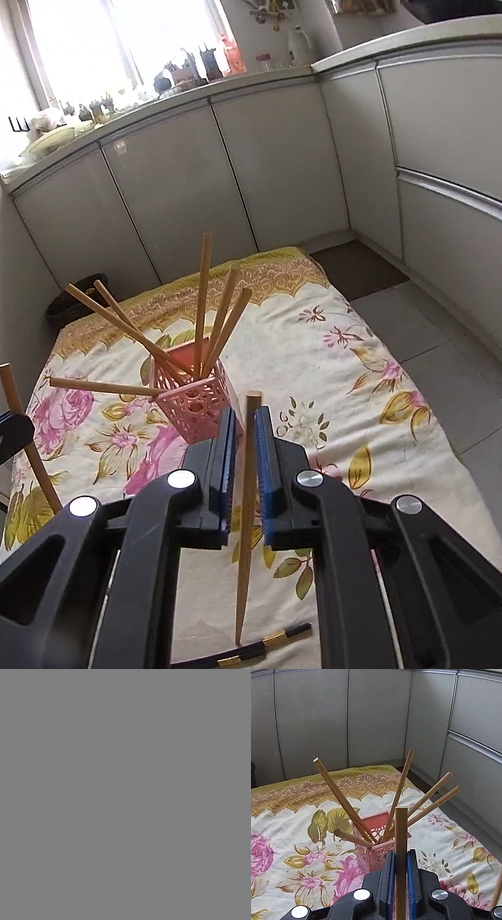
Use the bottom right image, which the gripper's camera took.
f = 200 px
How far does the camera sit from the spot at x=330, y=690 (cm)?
Approx. 95.5 cm
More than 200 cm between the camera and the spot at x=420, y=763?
No
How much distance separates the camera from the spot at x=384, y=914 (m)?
Approx. 0.068 m
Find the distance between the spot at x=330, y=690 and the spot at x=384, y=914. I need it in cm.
Approx. 110.6 cm
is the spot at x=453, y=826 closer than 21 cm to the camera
No
